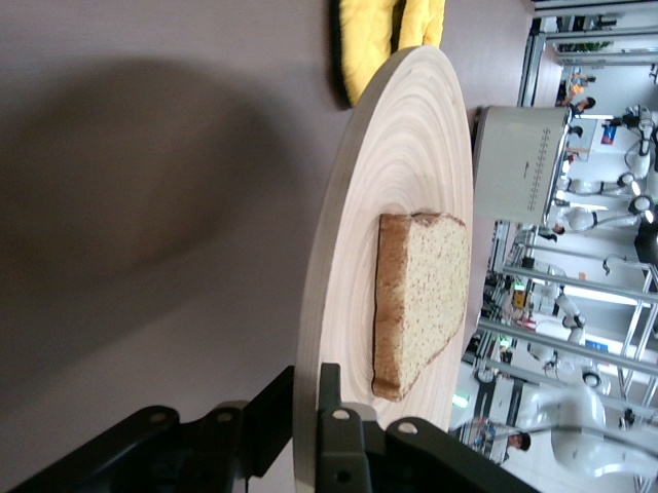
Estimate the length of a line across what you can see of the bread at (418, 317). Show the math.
True size: about 10.8 cm
Edges: (415, 383), (425, 212)
Apparent size = sqrt((425 - 415)^2 + (383 - 212)^2) = 171 px
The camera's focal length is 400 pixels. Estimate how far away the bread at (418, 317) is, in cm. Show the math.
Distance from the camera = focal length * true size / apparent size = 400 * 10.8 / 171 = 25.3 cm
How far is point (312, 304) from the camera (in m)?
0.132
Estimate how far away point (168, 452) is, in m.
0.102
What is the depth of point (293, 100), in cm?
29.6
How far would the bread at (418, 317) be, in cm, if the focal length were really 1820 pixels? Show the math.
Distance from the camera = focal length * true size / apparent size = 1820 * 10.8 / 171 = 114.9 cm
